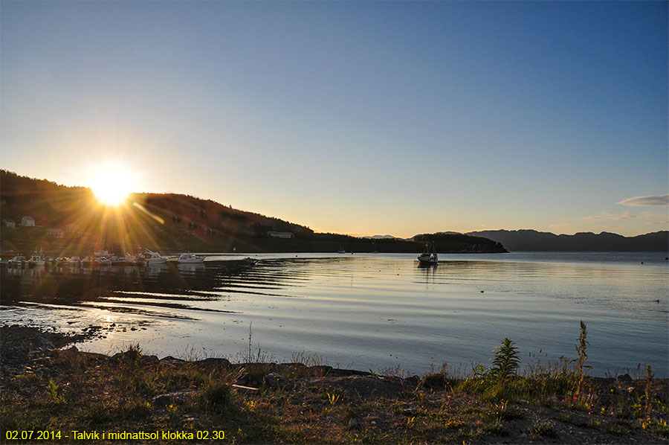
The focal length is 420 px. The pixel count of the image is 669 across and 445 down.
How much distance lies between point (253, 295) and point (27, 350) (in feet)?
84.9

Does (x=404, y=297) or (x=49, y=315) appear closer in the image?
(x=49, y=315)

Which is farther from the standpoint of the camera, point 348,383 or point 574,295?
point 574,295

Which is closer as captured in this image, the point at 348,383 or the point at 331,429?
the point at 331,429

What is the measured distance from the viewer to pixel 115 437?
6.89 meters

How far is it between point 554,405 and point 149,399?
8.68 m

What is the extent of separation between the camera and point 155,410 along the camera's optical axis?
8.14 metres

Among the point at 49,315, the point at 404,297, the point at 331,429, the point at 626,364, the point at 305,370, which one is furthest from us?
the point at 404,297

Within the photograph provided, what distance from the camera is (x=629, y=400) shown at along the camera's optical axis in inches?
405

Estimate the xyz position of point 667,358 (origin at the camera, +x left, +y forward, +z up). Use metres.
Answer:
(-14.68, 18.47, -5.99)

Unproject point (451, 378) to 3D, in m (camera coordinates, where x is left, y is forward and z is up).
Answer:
(-3.46, 12.38, -4.61)

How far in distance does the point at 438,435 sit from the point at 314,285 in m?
44.1

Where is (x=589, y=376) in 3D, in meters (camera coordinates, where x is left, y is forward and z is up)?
(-8.33, 13.69, -5.02)

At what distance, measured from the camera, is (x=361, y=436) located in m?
7.25

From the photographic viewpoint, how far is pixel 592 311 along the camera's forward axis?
108 ft

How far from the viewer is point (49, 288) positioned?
39.3 m

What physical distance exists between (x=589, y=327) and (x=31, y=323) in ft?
104

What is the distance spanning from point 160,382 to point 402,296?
33593mm

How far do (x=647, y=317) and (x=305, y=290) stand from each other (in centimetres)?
2959

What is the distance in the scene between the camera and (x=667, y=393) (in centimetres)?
1101

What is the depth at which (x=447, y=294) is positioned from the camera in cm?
4422

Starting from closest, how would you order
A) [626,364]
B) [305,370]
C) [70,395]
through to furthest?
[70,395]
[305,370]
[626,364]

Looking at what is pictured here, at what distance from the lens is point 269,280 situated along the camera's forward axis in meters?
57.7
